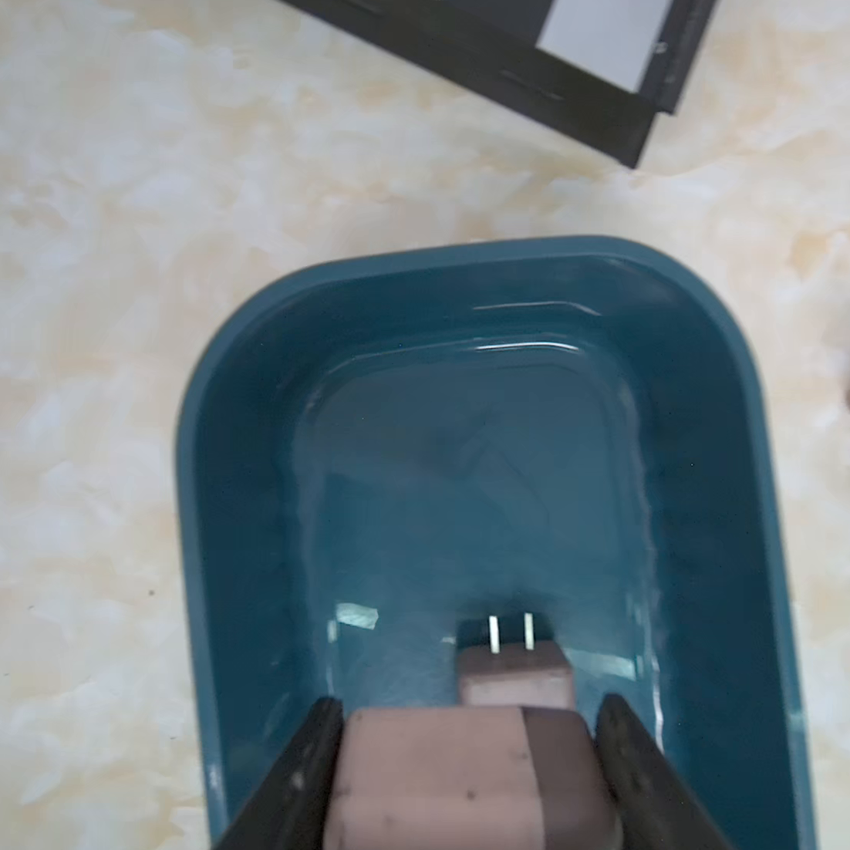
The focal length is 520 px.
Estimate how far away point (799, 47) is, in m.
0.22
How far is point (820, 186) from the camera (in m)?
0.22
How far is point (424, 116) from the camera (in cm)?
20.8
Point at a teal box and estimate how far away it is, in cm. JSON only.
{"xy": [740, 430], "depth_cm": 15.3}
